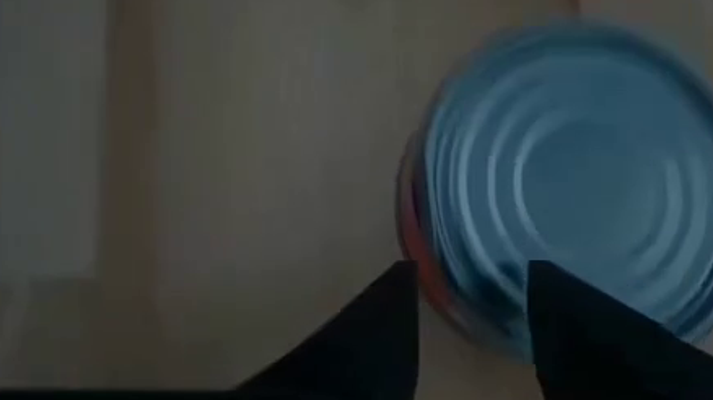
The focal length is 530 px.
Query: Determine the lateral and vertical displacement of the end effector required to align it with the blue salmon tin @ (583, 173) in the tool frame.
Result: The lateral and vertical move bringing the gripper in line with the blue salmon tin @ (583, 173) is 2.5 centimeters to the right and 1.9 centimeters up.
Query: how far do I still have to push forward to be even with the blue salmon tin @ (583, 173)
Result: The axial distance from the jaws to the blue salmon tin @ (583, 173) is 1.3 centimeters.
